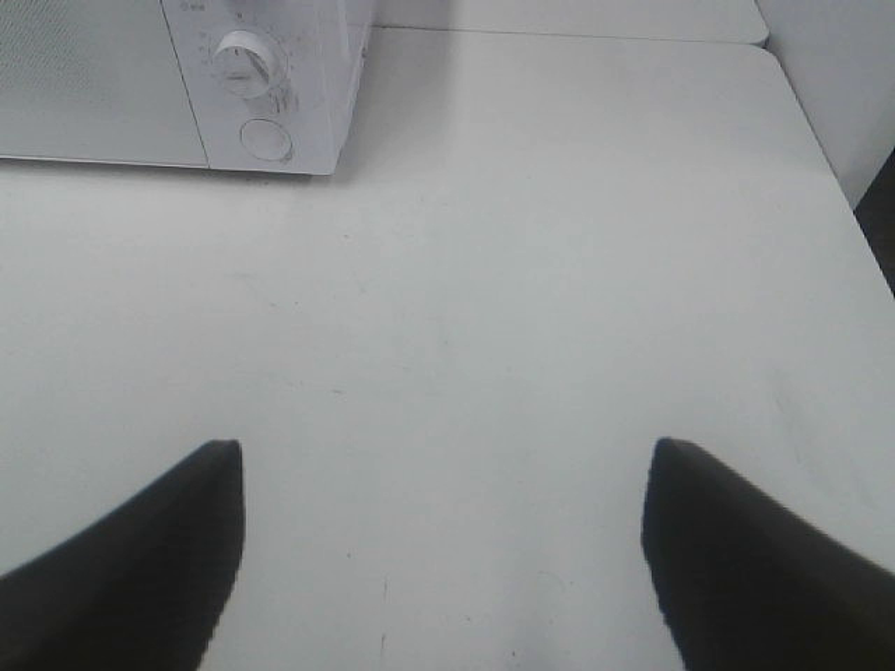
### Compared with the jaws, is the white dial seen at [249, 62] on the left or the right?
left

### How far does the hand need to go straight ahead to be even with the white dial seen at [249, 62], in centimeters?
35.6

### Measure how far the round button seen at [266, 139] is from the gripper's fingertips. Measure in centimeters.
42.3

